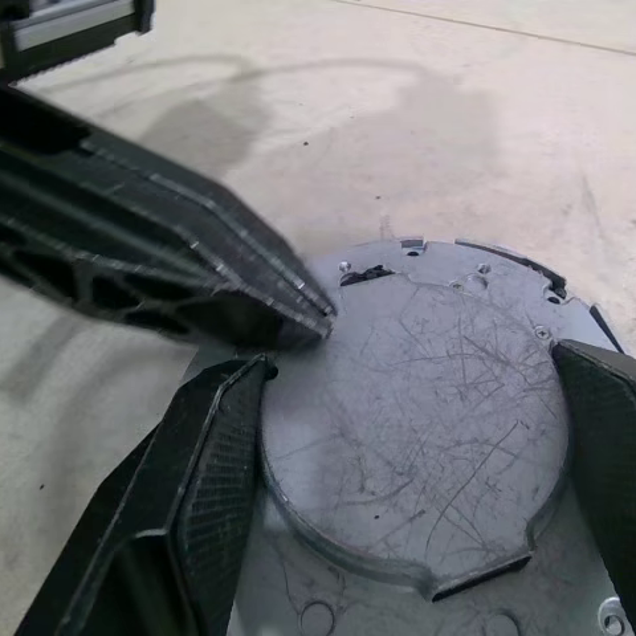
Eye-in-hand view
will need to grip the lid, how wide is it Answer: 5.0 cm
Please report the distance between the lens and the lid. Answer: 9.2 cm
